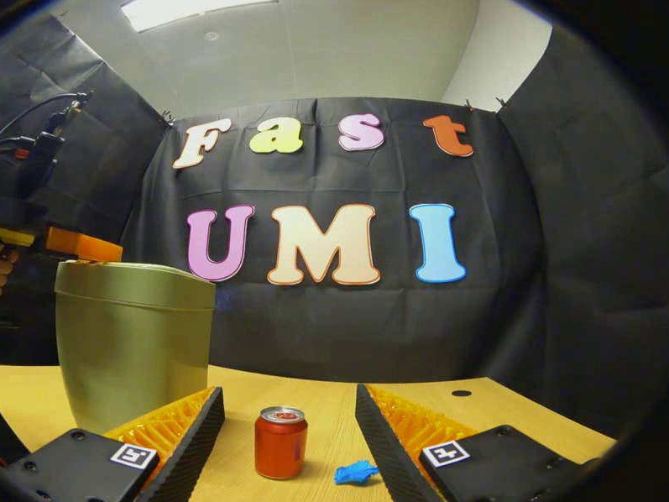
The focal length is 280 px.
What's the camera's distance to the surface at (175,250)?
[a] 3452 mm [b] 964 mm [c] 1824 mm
[b]
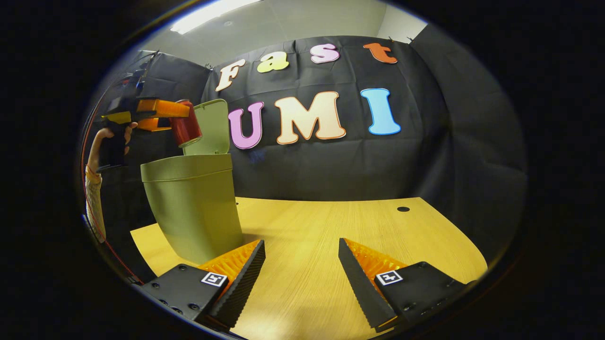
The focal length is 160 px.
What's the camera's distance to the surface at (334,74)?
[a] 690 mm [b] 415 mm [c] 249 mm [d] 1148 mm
[a]
